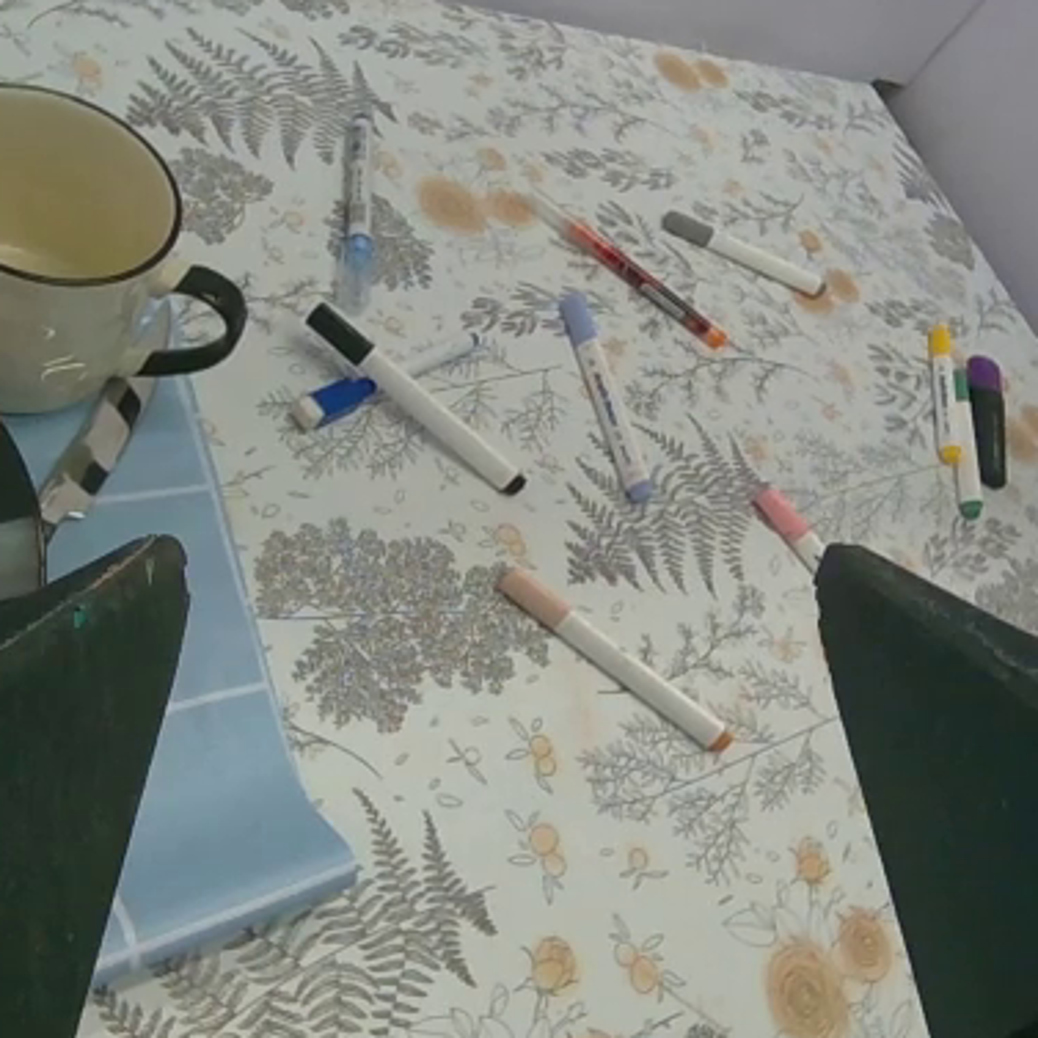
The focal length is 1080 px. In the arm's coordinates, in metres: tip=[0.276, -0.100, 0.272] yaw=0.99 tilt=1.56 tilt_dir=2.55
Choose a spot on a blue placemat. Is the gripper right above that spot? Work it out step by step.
Blue placemat: pixel (229, 852)
Going straight down, the gripper lands at: (111, 959)
Offset right in the picture ≈ 0.027 m
Offset up in the picture ≈ 0.032 m
Picture right, in the arm's axes = (cos(yaw), sin(yaw)) = (cos(0.99), sin(0.99)) = (0.549, 0.836)
Picture up, in the arm's axes = (-sin(yaw), cos(yaw)) = (-0.836, 0.549)
Move = offset right × picture right + offset up × picture up = 0.027 × (0.549, 0.836) + 0.032 × (-0.836, 0.549) = (-0.012, 0.040) m
Goal = tip + move = (0.276, -0.100) + (-0.012, 0.040) = (0.264, -0.060) m
Length of the move = √((-0.012)² + 0.040²) = 0.042 m
Lined up (within 0.02 m)? 0.042 ≥ 0.02, so no
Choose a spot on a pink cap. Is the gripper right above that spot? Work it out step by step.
Pink cap: pixel (772, 505)
Going straight down, the gripper lands at: (111, 959)
Offset right in the picture ≈ 0.284 m
Offset up in the picture ≈ 0.253 m
Picture right, in the arm's axes = (cos(yaw), sin(yaw)) = (cos(0.99), sin(0.99)) = (0.549, 0.836)
Picture up, in the arm's axes = (-sin(yaw), cos(yaw)) = (-0.836, 0.549)
Move = offset right × picture right + offset up × picture up = 0.284 × (0.549, 0.836) + 0.253 × (-0.836, 0.549) = (-0.056, 0.376) m
Goal = tip + move = (0.276, -0.100) + (-0.056, 0.376) = (0.220, 0.276) m
Length of the move = √((-0.056)² + 0.376²) = 0.380 m
Lined up (within 0.02 m)? 0.380 ≥ 0.02, so no
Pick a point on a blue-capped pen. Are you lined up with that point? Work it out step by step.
Blue-capped pen: pixel (356, 174)
Going straight down, the gripper lands at: (111, 959)
Offset right in the picture ≈ 0.034 m
Offset up in the picture ≈ 0.373 m
Picture right, in the arm's axes = (cos(yaw), sin(yaw)) = (cos(0.99), sin(0.99)) = (0.549, 0.836)
Picture up, in the arm's axes = (-sin(yaw), cos(yaw)) = (-0.836, 0.549)
Move = offset right × picture right + offset up × picture up = 0.034 × (0.549, 0.836) + 0.373 × (-0.836, 0.549) = (-0.293, 0.233) m
Goal = tip + move = (0.276, -0.100) + (-0.293, 0.233) = (-0.017, 0.133) m
Length of the move = √((-0.293)² + 0.233²) = 0.374 m
Lined up (within 0.02 m)? 0.374 ≥ 0.02, so no
